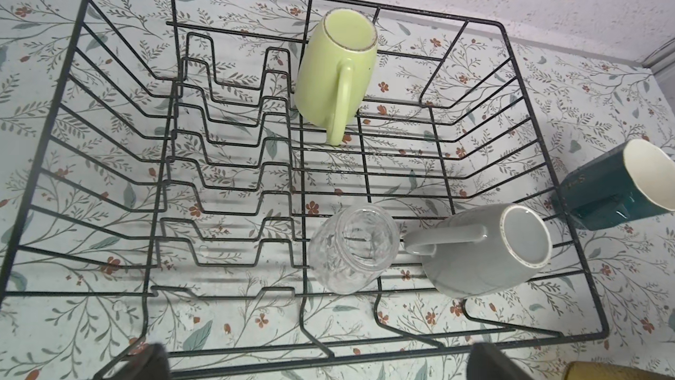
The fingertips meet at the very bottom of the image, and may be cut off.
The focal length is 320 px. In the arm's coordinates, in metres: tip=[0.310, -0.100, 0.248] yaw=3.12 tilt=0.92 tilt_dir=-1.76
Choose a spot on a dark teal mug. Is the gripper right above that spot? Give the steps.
Dark teal mug: pixel (630, 185)
Where the gripper would land: (265, 346)
Offset right in the picture ≈ 0.381 m
Offset up in the picture ≈ 0.147 m
Picture right, in the arm's axes = (cos(yaw), sin(yaw)) = (cos(3.12), sin(3.12)) = (-1.000, 0.022)
Picture up, in the arm's axes = (-sin(yaw), cos(yaw)) = (-0.022, -1.000)
Move = offset right × picture right + offset up × picture up = 0.381 × (-1.000, 0.022) + 0.147 × (-0.022, -1.000) = (-0.384, -0.139) m
New position = tip + move = (0.310, -0.100) + (-0.384, -0.139) = (-0.074, -0.239) m
Length of the move = √((-0.384)² + (-0.139)²) = 0.408 m
Lined up (within 0.02 m)? 0.408 ≥ 0.02, so no
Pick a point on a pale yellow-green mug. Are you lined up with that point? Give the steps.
Pale yellow-green mug: pixel (338, 57)
Where the gripper would land: (265, 346)
Offset right in the picture ≈ 0.046 m
Offset up in the picture ≈ 0.237 m
Picture right, in the arm's axes = (cos(yaw), sin(yaw)) = (cos(3.12), sin(3.12)) = (-1.000, 0.022)
Picture up, in the arm's axes = (-sin(yaw), cos(yaw)) = (-0.022, -1.000)
Move = offset right × picture right + offset up × picture up = 0.046 × (-1.000, 0.022) + 0.237 × (-0.022, -1.000) = (-0.051, -0.236) m
New position = tip + move = (0.310, -0.100) + (-0.051, -0.236) = (0.259, -0.336) m
Length of the move = √((-0.051)² + (-0.236)²) = 0.241 m
Lined up (within 0.02 m)? 0.241 ≥ 0.02, so no
